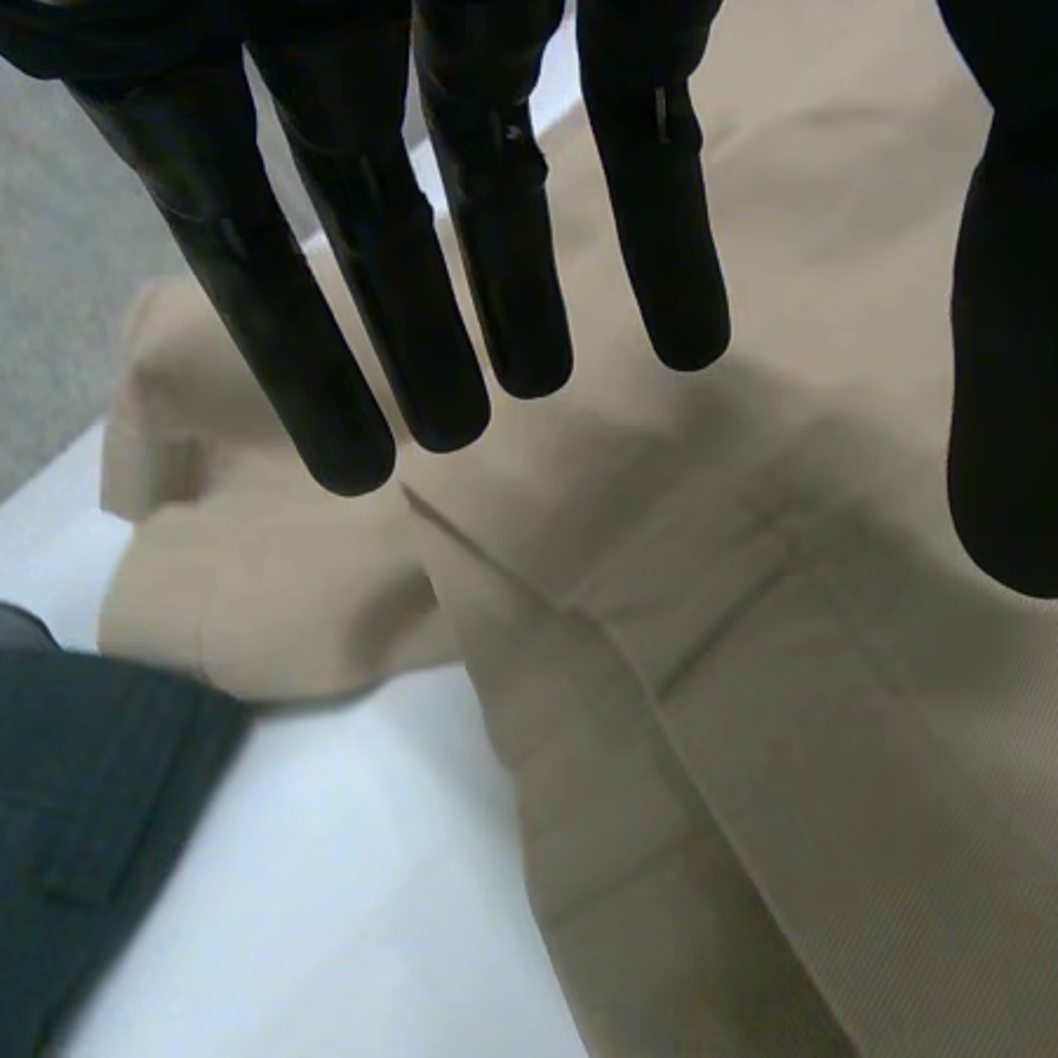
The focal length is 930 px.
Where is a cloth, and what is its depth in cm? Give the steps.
Position in the image: (52, 774)
Endpoints: (64, 654), (64, 1023)
Apparent size = 1023 - 654 = 369 px
Actual size: about 8.7 cm
Depth = focal length * actual size / apparent size = 930 * 8.7 / 369 = 21.9 cm
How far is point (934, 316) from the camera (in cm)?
19.7
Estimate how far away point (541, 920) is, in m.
0.161
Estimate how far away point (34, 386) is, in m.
0.583
